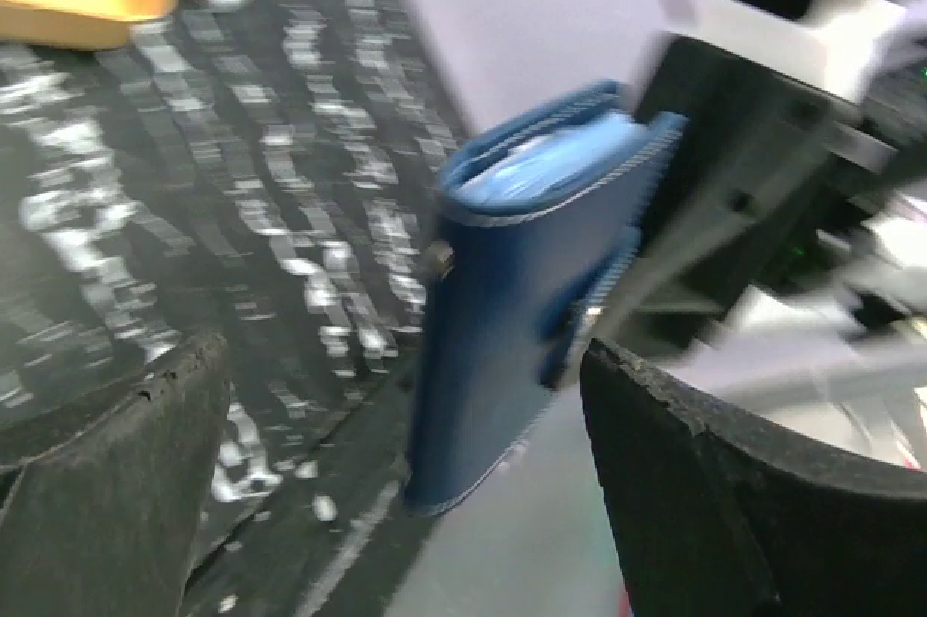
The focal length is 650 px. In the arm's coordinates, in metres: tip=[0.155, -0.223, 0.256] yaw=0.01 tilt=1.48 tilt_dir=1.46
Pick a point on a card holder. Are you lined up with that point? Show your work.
Card holder: pixel (549, 183)
Going straight down, the gripper lands at: (402, 341)
Gap right in the image ≈ -0.013 m (as if seen from straight overhead; perspective puts the point's pixel right of the landing spot)
Gap up in the image ≈ 0.015 m
Image right, in the arm's axes = (cos(yaw), sin(yaw)) = (cos(0.01), sin(0.01)) = (1.000, 0.010)
Image up, in the arm's axes = (-sin(yaw), cos(yaw)) = (-0.010, 1.000)
Move = gap right × image right + gap up × image up = -0.013 × (1.000, 0.010) + 0.015 × (-0.010, 1.000) = (-0.013, 0.015) m
New position = tip + move = (0.155, -0.223) + (-0.013, 0.015) = (0.142, -0.208) m
Distance to move = √((-0.013)² + 0.015²) = 0.01985 m
Lined up (within 0.02 m)? 0.01985 < 0.02, so yes
